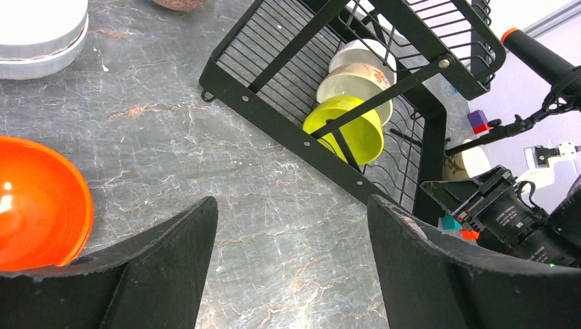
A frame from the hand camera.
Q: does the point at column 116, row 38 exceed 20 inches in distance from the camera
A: no
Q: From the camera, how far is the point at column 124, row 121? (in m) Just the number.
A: 0.321
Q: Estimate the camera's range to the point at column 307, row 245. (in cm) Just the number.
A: 40.2
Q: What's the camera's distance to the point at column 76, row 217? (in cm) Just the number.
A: 23.9
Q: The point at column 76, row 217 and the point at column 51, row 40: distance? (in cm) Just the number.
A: 14.0
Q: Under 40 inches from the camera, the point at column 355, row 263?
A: yes
